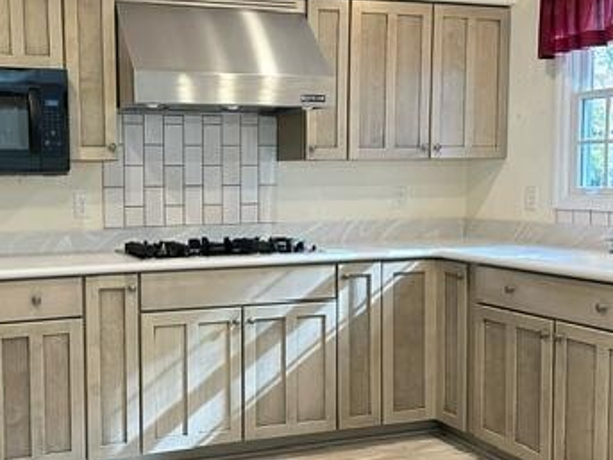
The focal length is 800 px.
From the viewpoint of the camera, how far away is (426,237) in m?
4.49

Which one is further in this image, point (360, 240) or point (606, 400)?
point (360, 240)

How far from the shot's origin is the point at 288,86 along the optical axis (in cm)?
353

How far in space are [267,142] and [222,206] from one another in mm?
403

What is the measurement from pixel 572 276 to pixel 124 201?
6.42 feet

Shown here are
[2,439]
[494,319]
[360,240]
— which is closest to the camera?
[2,439]

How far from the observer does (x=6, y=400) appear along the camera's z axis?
3.00 m

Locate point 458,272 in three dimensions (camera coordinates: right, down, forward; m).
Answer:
(0.68, 0.19, 3.74)

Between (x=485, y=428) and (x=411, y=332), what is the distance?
521 millimetres

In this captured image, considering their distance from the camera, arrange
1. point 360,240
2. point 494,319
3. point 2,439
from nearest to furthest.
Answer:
point 2,439
point 494,319
point 360,240

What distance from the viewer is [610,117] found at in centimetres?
393

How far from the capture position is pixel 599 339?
3047 mm

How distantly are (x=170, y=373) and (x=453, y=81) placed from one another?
208cm

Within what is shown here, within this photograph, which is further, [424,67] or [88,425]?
[424,67]

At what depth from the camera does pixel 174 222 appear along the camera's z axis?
3.85m

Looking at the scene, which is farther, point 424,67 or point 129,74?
point 424,67

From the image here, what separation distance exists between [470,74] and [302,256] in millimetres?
1428

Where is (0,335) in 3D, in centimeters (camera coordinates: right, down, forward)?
(-117, 41, 296)

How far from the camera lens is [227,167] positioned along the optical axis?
396 cm

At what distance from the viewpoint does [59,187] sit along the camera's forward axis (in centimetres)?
359

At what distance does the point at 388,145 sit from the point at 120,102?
1.37m

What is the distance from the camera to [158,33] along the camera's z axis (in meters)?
3.40

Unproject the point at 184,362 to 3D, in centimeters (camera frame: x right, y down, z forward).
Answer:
(-51, 55, 332)
